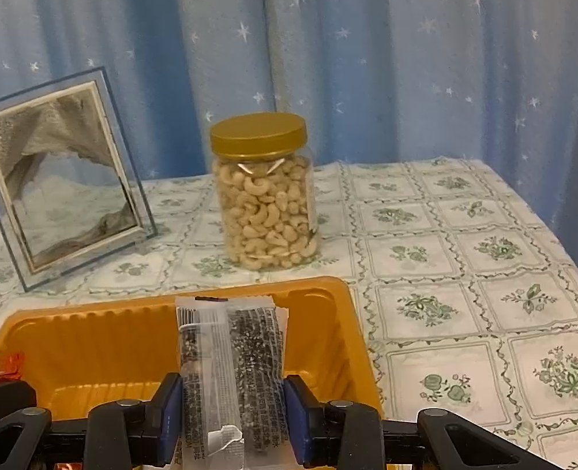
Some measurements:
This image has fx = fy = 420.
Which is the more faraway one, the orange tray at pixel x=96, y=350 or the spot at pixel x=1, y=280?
the spot at pixel x=1, y=280
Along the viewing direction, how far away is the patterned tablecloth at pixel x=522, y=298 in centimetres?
roughly 34.8 centimeters
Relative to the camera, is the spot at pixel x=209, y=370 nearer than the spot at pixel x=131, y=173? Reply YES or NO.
YES
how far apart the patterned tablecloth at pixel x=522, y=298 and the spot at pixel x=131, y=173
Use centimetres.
roughly 43.3 centimeters
